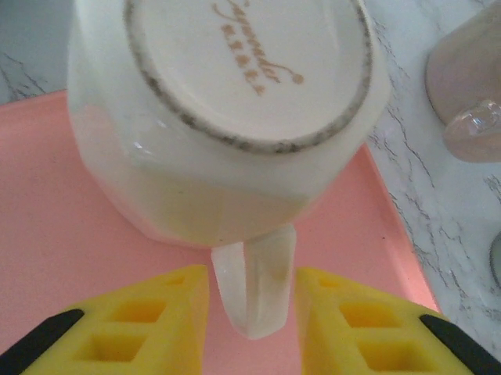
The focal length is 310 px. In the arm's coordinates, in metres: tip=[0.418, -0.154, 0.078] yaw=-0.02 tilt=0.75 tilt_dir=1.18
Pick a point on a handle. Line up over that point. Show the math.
Handle: pixel (253, 269)
Spot straight below the gripper: (252, 281)
Gap right in the picture: about -0.004 m
Gap up in the picture: about 0.004 m
Picture right, in the arm's axes = (cos(yaw), sin(yaw)) = (cos(-0.02), sin(-0.02)) = (1.000, -0.020)
Picture up, in the arm's axes = (-sin(yaw), cos(yaw)) = (0.020, 1.000)
Move = gap right * picture right + gap up * picture up = -0.004 * (1.000, -0.020) + 0.004 * (0.020, 1.000) = (-0.004, 0.004) m
Goal = tip + move = (0.418, -0.154) + (-0.004, 0.004) = (0.414, -0.150) m
Length of the move = sqrt((-0.004)^2 + 0.004^2) = 0.006 m
Lined up to begin with (within 0.02 m)? 0.006 < 0.02, so yes
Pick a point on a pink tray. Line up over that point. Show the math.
Pink tray: pixel (70, 250)
Spot straight below the gripper: (252, 281)
Gap right in the picture: about -0.065 m
Gap up in the picture: about 0.007 m
Picture right, in the arm's axes = (cos(yaw), sin(yaw)) = (cos(-0.02), sin(-0.02)) = (1.000, -0.020)
Picture up, in the arm's axes = (-sin(yaw), cos(yaw)) = (0.020, 1.000)
Move = gap right * picture right + gap up * picture up = -0.065 * (1.000, -0.020) + 0.007 * (0.020, 1.000) = (-0.065, 0.008) m
Goal = tip + move = (0.418, -0.154) + (-0.065, 0.008) = (0.353, -0.146) m
Length of the move = sqrt((-0.065)^2 + 0.008^2) = 0.065 m
Lined up to begin with (within 0.02 m)? 0.065 >= 0.02, so no
